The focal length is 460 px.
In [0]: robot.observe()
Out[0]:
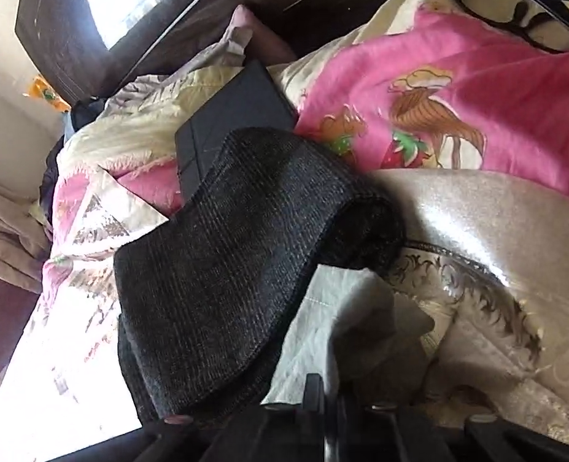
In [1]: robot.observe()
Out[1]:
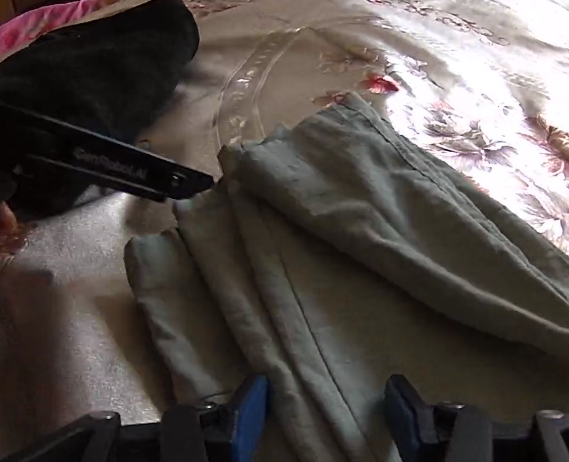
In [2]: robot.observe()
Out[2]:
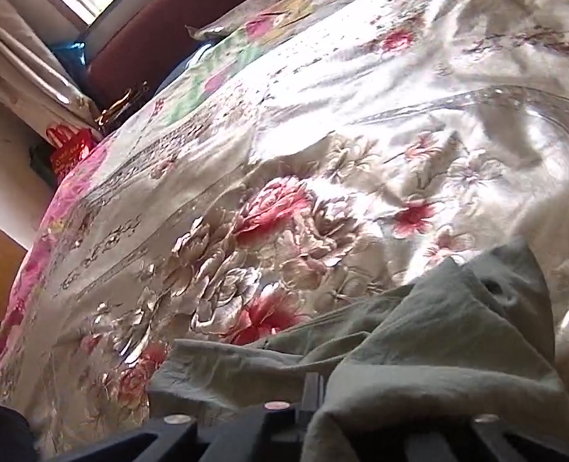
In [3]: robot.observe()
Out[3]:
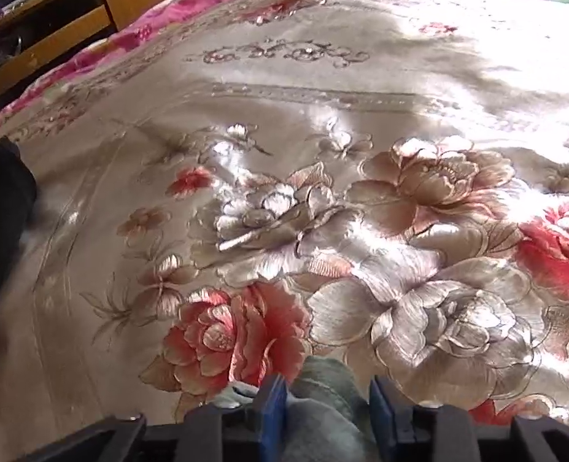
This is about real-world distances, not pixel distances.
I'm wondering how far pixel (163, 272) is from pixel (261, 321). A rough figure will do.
I'd say 0.07 m.
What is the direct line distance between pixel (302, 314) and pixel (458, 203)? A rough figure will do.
~0.12 m
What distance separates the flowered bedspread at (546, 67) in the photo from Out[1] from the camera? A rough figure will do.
That's 0.42 m.
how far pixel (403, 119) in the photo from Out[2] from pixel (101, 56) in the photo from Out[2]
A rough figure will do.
Looks like 2.20 m.
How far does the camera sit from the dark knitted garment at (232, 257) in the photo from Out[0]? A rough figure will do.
The camera is 0.34 m from the dark knitted garment at (232, 257) in the photo from Out[0].
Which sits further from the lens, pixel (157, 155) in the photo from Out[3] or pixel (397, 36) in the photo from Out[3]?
Pixel (397, 36) in the photo from Out[3] is more distant.
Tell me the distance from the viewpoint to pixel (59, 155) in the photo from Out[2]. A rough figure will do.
It's roughly 2.36 m from the lens.
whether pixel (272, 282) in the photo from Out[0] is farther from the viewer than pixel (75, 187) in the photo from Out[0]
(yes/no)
No
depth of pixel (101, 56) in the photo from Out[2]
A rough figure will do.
2.15 m.
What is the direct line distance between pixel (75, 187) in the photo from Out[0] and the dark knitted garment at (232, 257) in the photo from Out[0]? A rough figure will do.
Around 0.65 m.
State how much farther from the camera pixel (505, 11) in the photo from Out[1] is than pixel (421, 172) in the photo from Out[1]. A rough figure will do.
0.34 m.
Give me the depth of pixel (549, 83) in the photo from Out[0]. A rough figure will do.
It's roughly 0.18 m from the lens.
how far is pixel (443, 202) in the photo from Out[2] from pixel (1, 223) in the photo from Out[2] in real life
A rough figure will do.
About 2.44 m, straight-line.
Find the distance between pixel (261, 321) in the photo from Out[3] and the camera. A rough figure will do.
Estimated at 0.23 m.
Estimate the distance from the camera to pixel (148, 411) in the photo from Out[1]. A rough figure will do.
Somewhere near 0.17 m.
